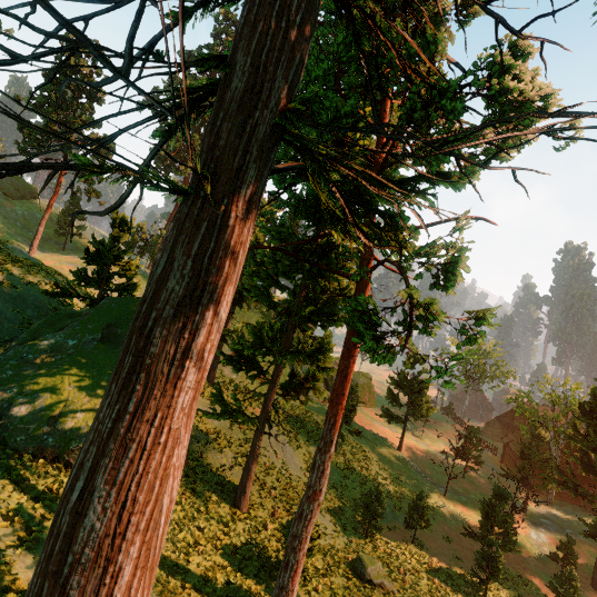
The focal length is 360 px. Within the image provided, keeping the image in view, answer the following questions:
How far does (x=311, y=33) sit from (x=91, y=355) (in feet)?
56.2

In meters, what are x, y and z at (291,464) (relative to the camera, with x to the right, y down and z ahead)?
(-0.55, 12.41, 27.80)

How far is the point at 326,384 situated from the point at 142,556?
45817 mm

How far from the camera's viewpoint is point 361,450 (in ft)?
118

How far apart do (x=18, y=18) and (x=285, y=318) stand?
60.9 feet

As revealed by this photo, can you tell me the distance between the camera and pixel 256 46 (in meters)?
5.37

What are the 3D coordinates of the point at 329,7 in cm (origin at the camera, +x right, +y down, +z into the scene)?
(104, -979, 1132)

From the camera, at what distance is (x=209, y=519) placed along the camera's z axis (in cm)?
1715

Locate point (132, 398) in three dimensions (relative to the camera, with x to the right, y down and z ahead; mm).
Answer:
(-2397, 1425, 5190)

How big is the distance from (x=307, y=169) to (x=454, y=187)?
5077mm

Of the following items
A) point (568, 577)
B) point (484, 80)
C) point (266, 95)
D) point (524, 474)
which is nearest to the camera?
point (266, 95)

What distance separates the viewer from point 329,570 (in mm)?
18374

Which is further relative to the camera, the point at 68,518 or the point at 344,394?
the point at 344,394

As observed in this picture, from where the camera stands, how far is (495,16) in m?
6.17

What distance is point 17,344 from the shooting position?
17.2 meters

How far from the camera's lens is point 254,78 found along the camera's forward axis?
541 centimetres

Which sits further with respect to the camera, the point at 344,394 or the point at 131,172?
the point at 344,394

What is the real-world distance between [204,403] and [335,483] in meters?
12.4

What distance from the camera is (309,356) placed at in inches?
695

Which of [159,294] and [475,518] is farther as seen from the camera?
[475,518]

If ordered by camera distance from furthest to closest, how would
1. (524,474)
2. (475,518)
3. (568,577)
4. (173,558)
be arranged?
(524,474) → (475,518) → (568,577) → (173,558)

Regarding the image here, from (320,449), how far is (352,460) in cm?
2298

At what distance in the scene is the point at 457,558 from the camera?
28.0 meters
